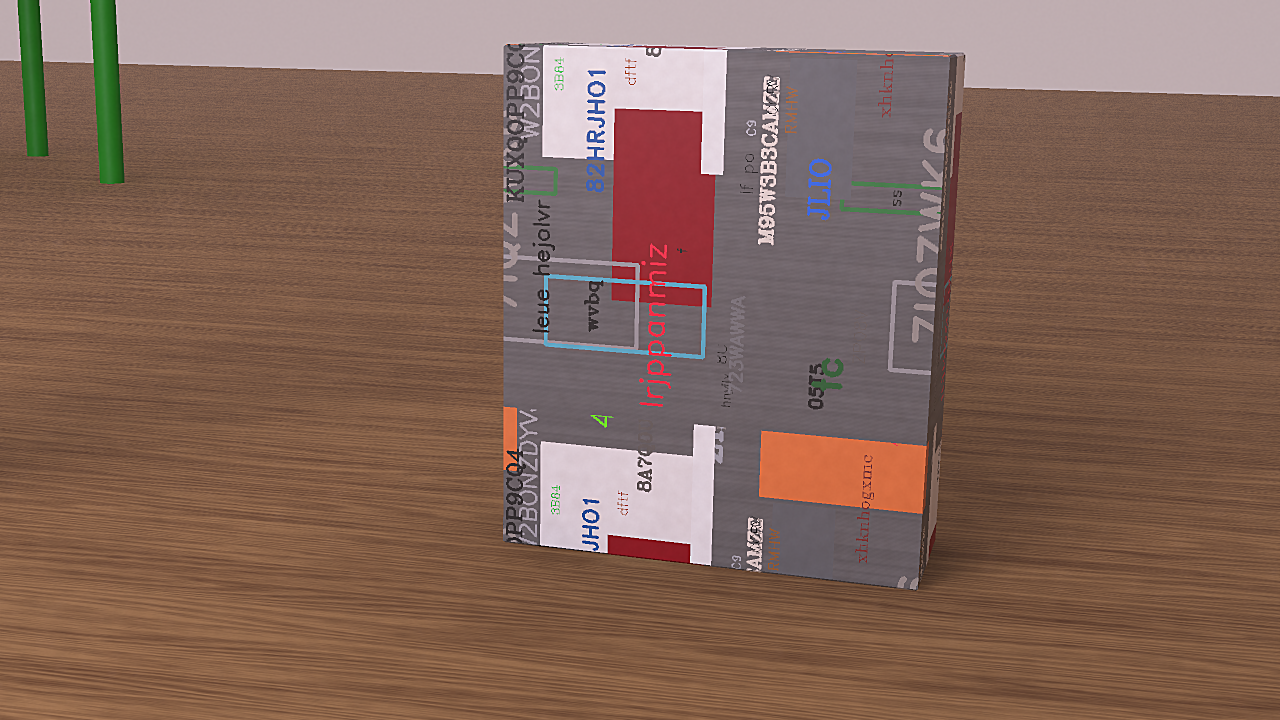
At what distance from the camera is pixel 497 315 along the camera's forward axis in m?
1.094

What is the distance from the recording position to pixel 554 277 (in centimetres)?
59.7

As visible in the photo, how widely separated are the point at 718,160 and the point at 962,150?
2.085 metres

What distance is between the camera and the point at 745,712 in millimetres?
477

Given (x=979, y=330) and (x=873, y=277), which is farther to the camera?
(x=979, y=330)

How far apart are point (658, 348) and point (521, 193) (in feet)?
0.256

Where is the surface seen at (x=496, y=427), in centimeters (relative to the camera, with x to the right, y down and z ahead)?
(-7.3, 3.4, 79.9)

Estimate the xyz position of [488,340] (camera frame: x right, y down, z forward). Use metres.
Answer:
(-0.097, -0.013, 1.010)

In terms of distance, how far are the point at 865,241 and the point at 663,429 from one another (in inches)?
4.15

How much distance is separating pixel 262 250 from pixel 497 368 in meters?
0.508

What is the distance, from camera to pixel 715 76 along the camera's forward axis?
564mm

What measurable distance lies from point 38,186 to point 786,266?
4.776ft

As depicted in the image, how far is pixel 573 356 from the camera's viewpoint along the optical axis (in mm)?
601

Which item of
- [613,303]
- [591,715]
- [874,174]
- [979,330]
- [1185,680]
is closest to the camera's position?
[591,715]

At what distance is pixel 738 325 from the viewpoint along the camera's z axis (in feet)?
1.902

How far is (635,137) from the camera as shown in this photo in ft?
1.892

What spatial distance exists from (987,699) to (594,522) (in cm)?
18.1

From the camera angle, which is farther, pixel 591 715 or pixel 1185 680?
pixel 1185 680

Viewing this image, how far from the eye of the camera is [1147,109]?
12.943 feet

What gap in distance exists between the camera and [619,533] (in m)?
0.610

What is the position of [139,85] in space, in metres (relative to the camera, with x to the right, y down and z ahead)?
(-1.315, -0.721, 4.133)

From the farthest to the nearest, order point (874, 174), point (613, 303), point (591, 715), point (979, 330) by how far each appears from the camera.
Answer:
1. point (979, 330)
2. point (613, 303)
3. point (874, 174)
4. point (591, 715)

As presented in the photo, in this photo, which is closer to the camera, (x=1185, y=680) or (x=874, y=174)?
(x=1185, y=680)
